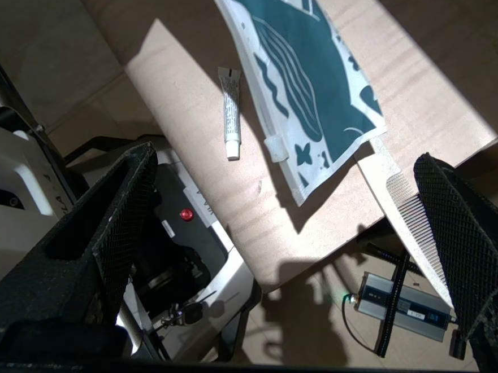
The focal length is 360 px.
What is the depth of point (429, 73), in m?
0.284
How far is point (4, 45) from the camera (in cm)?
127.8
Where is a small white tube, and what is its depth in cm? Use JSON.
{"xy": [228, 74], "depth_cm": 29.3}
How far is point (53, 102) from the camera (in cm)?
120.7
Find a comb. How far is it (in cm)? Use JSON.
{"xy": [394, 191], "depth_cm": 26.5}
